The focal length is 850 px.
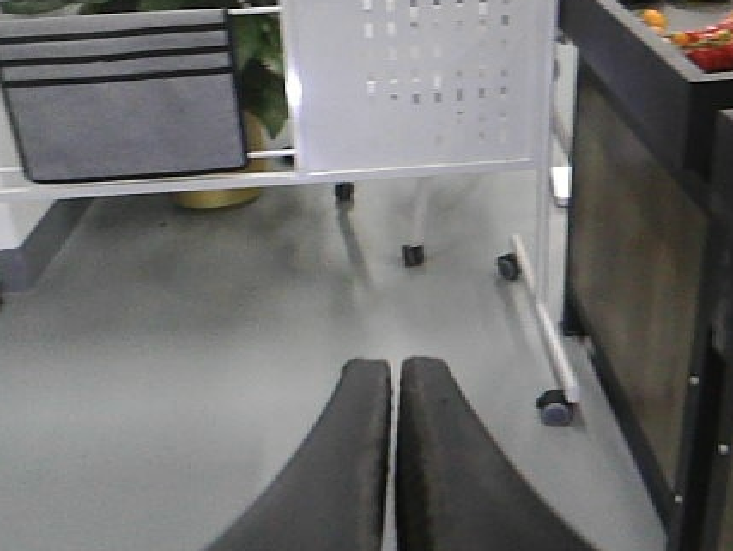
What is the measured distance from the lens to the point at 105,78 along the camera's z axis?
1.462 m

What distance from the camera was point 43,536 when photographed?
1.405m

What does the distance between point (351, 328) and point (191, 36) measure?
2.385ft

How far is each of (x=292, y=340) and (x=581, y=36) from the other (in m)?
0.888

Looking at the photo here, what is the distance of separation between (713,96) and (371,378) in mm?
873

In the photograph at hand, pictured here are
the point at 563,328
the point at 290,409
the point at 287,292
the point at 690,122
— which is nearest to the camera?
the point at 690,122

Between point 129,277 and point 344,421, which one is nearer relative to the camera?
point 344,421

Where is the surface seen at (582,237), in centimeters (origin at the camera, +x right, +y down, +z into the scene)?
(40.4, -7.0, 157.8)

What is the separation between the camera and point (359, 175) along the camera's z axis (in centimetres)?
158.1

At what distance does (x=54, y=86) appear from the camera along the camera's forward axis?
1.469 meters

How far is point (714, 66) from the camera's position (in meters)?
1.094

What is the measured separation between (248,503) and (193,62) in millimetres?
746

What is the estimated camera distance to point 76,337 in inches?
74.93

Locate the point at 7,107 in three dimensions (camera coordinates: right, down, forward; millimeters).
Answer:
(-625, -294, 1491)

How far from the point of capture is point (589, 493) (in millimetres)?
1388

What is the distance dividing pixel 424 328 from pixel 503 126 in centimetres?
51.1

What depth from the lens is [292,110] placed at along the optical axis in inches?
59.72

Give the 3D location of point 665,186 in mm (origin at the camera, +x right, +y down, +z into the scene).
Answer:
(401, -119, 1125)

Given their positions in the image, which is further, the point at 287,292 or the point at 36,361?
the point at 287,292

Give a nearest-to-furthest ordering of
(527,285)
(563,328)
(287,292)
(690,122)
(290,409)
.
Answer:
(690,122) → (290,409) → (563,328) → (527,285) → (287,292)

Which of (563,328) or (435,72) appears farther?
(563,328)

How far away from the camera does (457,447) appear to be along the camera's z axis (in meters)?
0.092

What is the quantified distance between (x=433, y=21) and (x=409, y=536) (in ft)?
4.671
